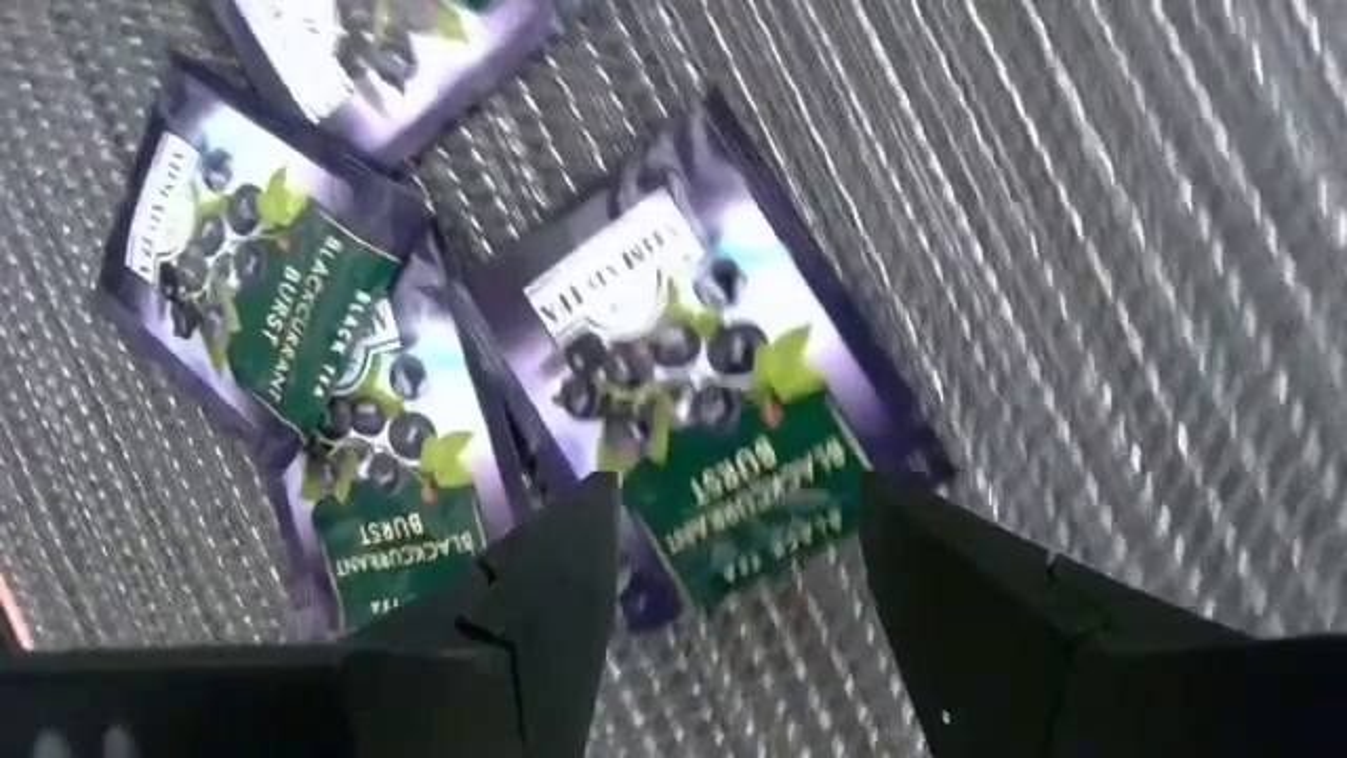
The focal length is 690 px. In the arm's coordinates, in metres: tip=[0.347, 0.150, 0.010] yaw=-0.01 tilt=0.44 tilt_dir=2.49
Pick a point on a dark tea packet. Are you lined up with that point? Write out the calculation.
Dark tea packet: at (706, 430)
Going straight down, the gripper lands at: (777, 472)
Offset right in the picture ≈ -0.013 m
Offset up in the picture ≈ 0.007 m
Picture right, in the arm's axes = (cos(yaw), sin(yaw)) = (cos(-0.01), sin(-0.01)) = (1.000, -0.010)
Picture up, in the arm's axes = (-sin(yaw), cos(yaw)) = (0.010, 1.000)
Move = offset right × picture right + offset up × picture up = -0.013 × (1.000, -0.010) + 0.007 × (0.010, 1.000) = (-0.013, 0.007) m
New position = tip + move = (0.347, 0.150) + (-0.013, 0.007) = (0.334, 0.157) m
Distance to move = √((-0.013)² + 0.007²) = 0.015 m
Lined up (within 0.02 m)? 0.015 < 0.02, so yes
